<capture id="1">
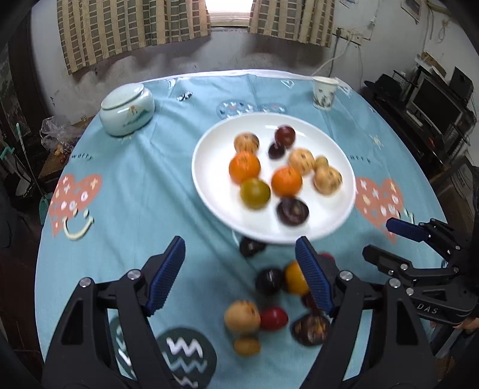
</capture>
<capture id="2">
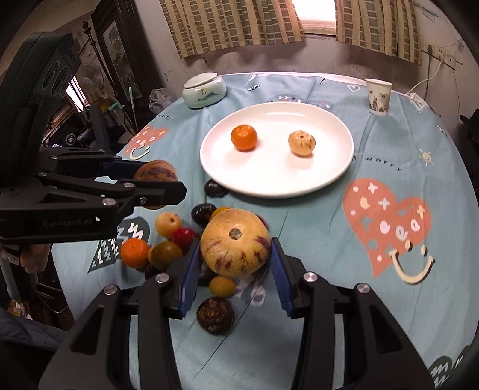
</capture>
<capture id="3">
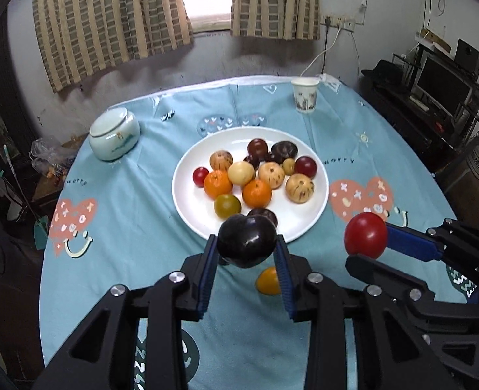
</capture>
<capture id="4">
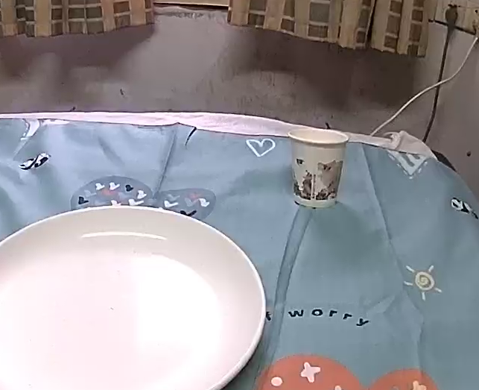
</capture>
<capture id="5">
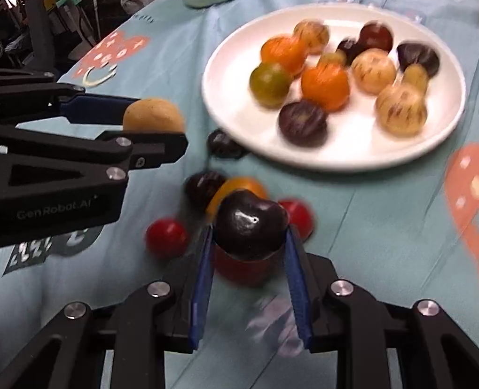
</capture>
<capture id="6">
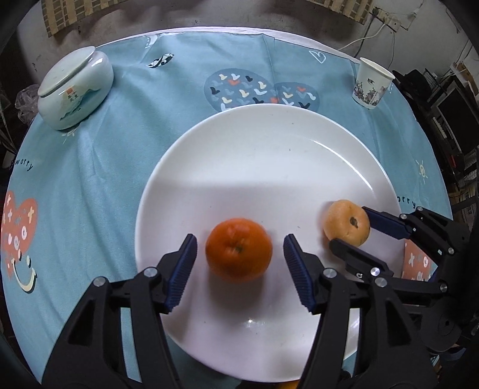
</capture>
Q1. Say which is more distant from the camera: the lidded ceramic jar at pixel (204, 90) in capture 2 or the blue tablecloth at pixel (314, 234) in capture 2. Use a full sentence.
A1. Between the lidded ceramic jar at pixel (204, 90) in capture 2 and the blue tablecloth at pixel (314, 234) in capture 2, the greater distance from the camera belongs to the lidded ceramic jar.

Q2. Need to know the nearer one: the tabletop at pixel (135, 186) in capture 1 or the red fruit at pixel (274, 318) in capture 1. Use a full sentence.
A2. Looking at the tabletop at pixel (135, 186) in capture 1 and the red fruit at pixel (274, 318) in capture 1, the camera sits closer to the red fruit.

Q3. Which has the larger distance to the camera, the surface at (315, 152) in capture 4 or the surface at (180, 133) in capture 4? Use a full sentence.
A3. Measured from the camera, the farther of the surface at (315, 152) in capture 4 and the surface at (180, 133) in capture 4 is the surface at (180, 133) in capture 4.

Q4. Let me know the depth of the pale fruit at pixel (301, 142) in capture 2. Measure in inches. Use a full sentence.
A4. The z-distance from the camera to the pale fruit at pixel (301, 142) in capture 2 is 10.2 inches.

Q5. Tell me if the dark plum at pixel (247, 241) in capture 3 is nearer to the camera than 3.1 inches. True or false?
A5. false

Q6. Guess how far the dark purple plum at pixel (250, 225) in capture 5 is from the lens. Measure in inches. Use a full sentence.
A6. The range from the camera to the dark purple plum at pixel (250, 225) in capture 5 is 4.5 inches.

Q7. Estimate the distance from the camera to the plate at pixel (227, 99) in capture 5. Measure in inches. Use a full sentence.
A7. From the lens, the plate at pixel (227, 99) in capture 5 is about 10.4 inches away.

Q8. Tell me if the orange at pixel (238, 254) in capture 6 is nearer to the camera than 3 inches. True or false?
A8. false

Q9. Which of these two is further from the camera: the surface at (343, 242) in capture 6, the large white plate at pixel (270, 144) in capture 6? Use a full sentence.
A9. For the surface at (343, 242) in capture 6 versus the large white plate at pixel (270, 144) in capture 6, the deeper object is the large white plate at pixel (270, 144) in capture 6.

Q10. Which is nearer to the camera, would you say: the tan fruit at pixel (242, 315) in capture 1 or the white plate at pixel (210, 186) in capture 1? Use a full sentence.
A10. Comparing the tan fruit at pixel (242, 315) in capture 1 with the white plate at pixel (210, 186) in capture 1, the nearer to the camera is the tan fruit.

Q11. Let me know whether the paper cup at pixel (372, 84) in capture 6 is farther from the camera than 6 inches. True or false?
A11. true

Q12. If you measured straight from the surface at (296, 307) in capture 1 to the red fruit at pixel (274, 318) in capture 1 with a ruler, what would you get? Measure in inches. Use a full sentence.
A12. The distance from the surface at (296, 307) in capture 1 to the red fruit at pixel (274, 318) in capture 1 is 1.6 inches.

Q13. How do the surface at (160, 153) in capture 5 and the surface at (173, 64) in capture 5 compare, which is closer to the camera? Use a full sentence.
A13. In the comparison between the surface at (160, 153) in capture 5 and the surface at (173, 64) in capture 5, the closer to the camera is the surface at (160, 153) in capture 5.

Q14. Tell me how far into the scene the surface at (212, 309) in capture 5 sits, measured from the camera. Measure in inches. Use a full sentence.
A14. In camera coordinates, the surface at (212, 309) in capture 5 has a depth of 7.4 inches.

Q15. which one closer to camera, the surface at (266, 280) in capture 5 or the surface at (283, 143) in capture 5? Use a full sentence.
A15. Checking the surface at (266, 280) in capture 5 against the surface at (283, 143) in capture 5, the one with less depth is the surface at (266, 280) in capture 5.

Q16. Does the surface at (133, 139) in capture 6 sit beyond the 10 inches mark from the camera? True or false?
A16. false

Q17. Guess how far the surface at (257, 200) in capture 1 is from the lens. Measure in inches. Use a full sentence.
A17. Judging by eye, the surface at (257, 200) in capture 1 is 9.0 inches from the camera.

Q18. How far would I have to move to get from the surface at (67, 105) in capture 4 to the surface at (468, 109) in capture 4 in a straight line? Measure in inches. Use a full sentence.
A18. The distance from the surface at (67, 105) in capture 4 to the surface at (468, 109) in capture 4 is 44.1 inches.

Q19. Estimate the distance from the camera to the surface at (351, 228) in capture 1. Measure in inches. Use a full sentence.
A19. The estimated depth of the surface at (351, 228) in capture 1 from the camera is 9.4 inches.

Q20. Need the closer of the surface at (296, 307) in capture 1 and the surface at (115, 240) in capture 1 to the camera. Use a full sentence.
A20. Of the surface at (115, 240) in capture 1 and the surface at (296, 307) in capture 1, the one nearer the lens is the surface at (296, 307) in capture 1.

